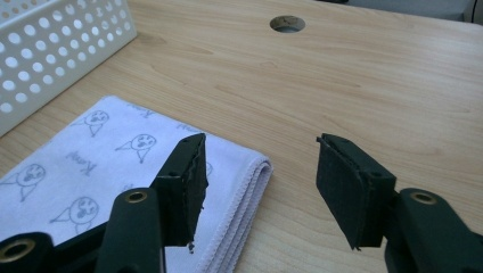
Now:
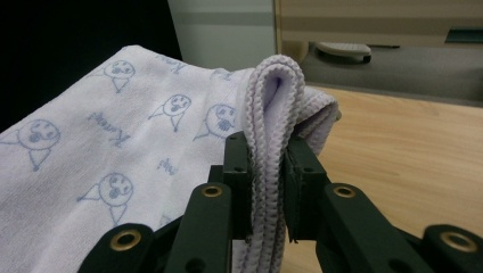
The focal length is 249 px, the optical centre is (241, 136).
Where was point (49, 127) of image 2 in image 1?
moved
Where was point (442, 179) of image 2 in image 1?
[407, 91]
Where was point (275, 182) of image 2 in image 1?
moved
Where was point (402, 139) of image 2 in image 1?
[370, 50]
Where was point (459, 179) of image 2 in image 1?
[425, 91]
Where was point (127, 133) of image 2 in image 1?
moved
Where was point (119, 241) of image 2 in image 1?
on the gripper
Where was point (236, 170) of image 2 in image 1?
on the gripper
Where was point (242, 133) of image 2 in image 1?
moved
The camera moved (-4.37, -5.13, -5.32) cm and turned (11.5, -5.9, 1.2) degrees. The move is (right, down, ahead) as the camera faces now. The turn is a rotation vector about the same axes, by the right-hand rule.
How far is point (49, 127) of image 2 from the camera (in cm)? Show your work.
Same point in image 1: it moved, so can't triangulate
Estimated depth ≈ 11.9 cm
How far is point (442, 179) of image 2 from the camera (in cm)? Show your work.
Same point in image 1: (407, 91)
Lens distortion: small
Corrected for the turn = (407, 91) rotated by (-11.5, 5.9, -1.2) degrees = (443, 136)
Shift in y = 136 − 179 = -43 px
Pixels from centre = 136 − 136 = 0 px
Depth = (focal length × move down − pixels from centre × move ahead) / shift = (249 × (-5.13) − 0 × (-5.32)) / (-43) = (-1277.37 − 0) / (-43) = -1277.37 / (-43) = 29.7 cm
